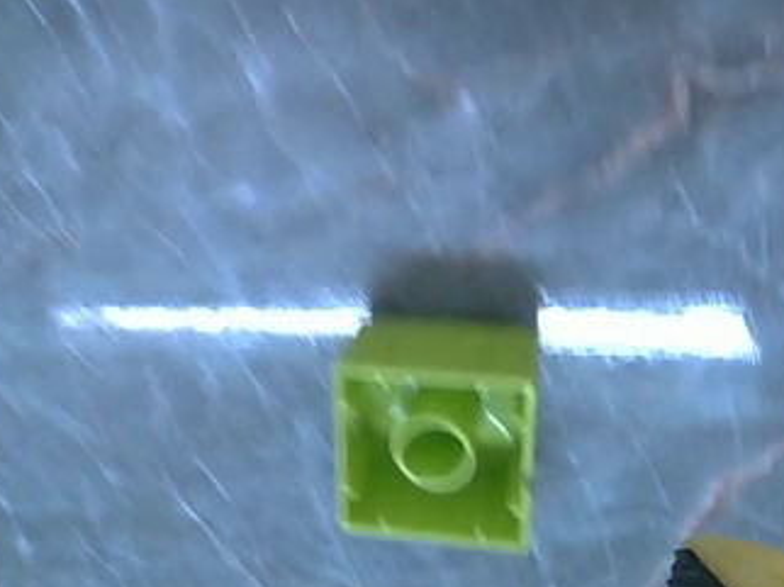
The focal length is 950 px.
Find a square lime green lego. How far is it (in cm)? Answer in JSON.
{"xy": [437, 398], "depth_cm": 15.3}
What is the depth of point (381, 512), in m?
0.161
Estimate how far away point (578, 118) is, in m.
0.152
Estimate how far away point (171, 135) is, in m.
0.170
